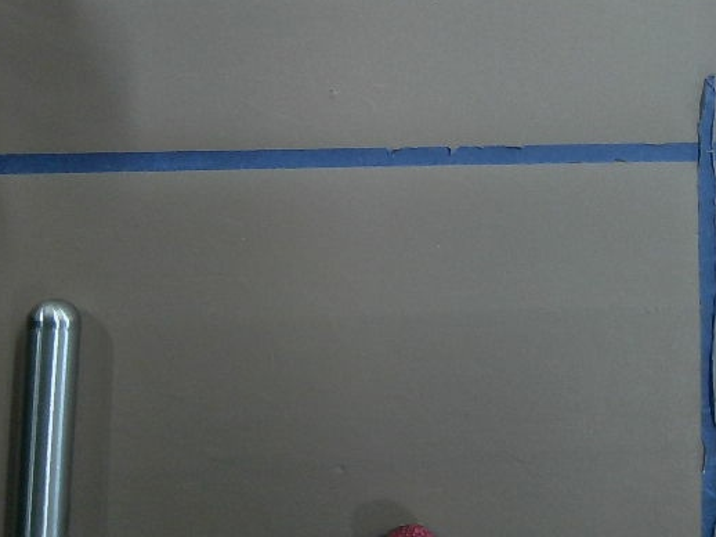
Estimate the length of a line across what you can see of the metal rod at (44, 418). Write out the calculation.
Actual size ≈ 2.2 cm
Opposite edges: (23, 417), (73, 420)
Size in the image = √((73 − 23)² + (420 − 417)²) = 50 px
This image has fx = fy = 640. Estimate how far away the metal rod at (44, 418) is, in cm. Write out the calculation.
Depth = focal length × actual size ÷ size in the image = 640 × 2.2 ÷ 50 = 28.2 cm
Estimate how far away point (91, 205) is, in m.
0.321
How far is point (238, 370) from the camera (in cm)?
32.6
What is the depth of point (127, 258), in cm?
32.3
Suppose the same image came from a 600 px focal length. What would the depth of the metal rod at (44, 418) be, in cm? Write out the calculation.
Depth = focal length × actual size ÷ size in the image = 600 × 2.2 ÷ 50 = 26.4 cm
